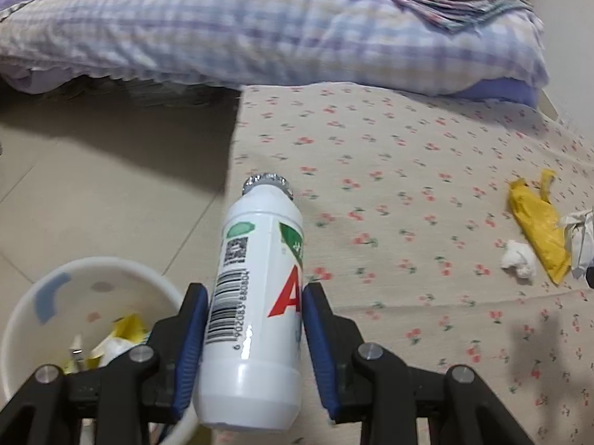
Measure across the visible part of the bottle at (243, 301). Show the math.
True size ≈ 3.1 cm
Edge pixels: (212, 301), (300, 302)
Apparent size = √((300 - 212)² + (302 - 301)²) = 88 px
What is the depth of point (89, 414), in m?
0.06
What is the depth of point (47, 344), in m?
0.25
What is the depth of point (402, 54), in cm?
35.4
